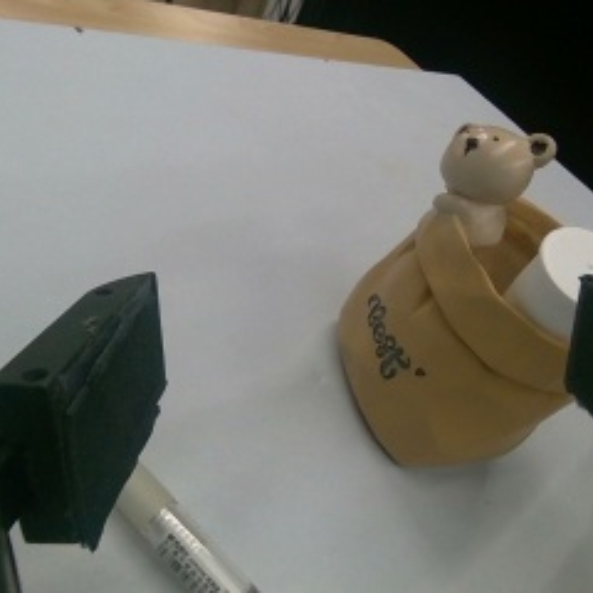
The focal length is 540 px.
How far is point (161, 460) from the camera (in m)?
0.157
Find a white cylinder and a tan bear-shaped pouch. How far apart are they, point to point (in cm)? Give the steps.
White cylinder: pixel (579, 253), depth ≈ 13.8 cm
Tan bear-shaped pouch: pixel (455, 366), depth ≈ 16.0 cm
Difference across the image ≈ 4.2 cm
Depth difference = 16.0 - 13.8 = 2.2 cm
Total distance = √(difference across the image² + depth difference²) = √(4.2² + 2.2²) = 4.7 cm
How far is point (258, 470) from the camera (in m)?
0.168
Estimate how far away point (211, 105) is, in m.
0.311
